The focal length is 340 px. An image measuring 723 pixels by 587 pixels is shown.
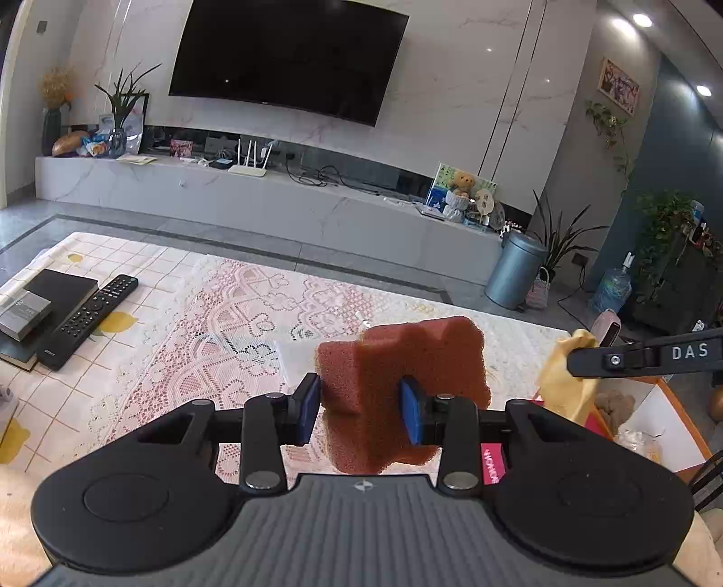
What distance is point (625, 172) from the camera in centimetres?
171.9

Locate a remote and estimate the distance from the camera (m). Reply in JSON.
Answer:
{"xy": [88, 314], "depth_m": 0.334}

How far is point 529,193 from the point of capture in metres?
1.830

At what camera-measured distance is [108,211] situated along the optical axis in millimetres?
1521

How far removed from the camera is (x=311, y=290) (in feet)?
1.828

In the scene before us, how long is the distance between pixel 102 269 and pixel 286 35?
1.572m

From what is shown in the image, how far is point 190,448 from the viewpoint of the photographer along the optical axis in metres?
0.068

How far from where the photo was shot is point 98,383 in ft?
0.902

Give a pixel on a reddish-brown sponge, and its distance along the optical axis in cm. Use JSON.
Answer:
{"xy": [398, 384], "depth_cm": 13.0}

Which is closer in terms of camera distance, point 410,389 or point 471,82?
point 410,389

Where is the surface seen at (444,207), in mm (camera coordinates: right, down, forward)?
(492, -586, 1840)

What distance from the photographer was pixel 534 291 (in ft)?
5.776

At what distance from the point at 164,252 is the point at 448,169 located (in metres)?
1.647

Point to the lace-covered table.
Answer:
(235, 312)

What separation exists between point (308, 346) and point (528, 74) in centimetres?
205.5

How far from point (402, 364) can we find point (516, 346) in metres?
0.539

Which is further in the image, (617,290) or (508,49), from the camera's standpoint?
(617,290)

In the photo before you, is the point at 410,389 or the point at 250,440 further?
the point at 410,389

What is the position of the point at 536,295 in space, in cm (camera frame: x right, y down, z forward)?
(104.3, -6.7, 177.5)

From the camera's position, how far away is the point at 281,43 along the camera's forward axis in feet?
4.202
